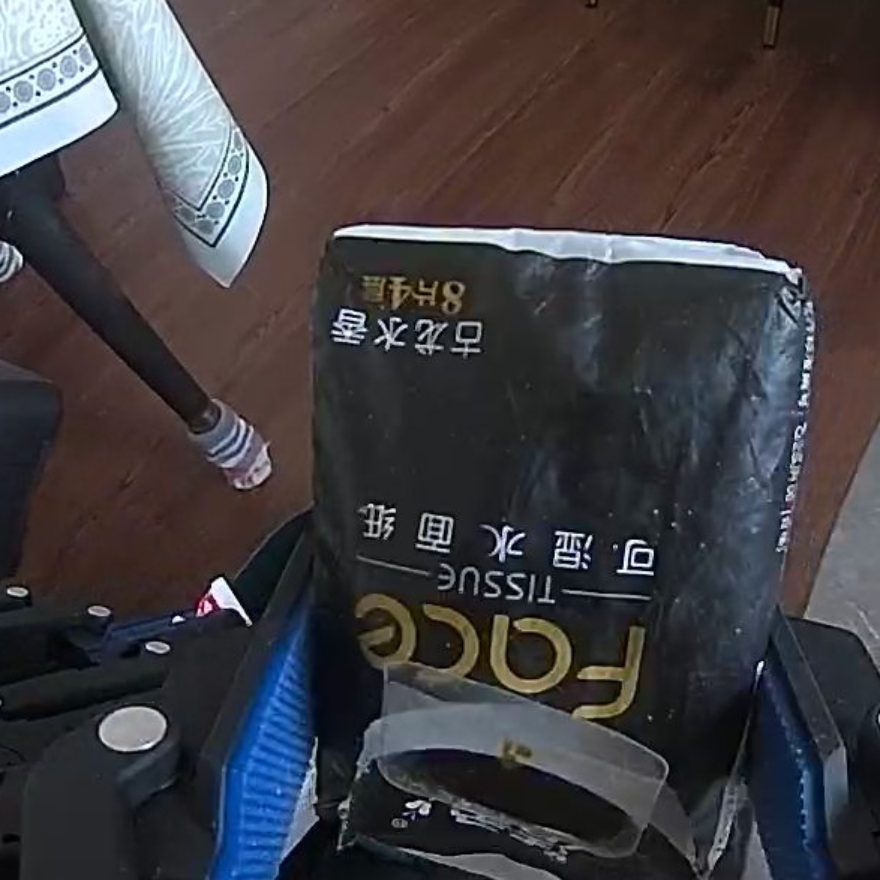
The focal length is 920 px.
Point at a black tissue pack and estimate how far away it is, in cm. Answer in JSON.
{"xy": [559, 432], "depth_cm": 8.8}
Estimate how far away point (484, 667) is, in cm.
8.9
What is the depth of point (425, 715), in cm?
9.1
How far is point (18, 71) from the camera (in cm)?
41.1
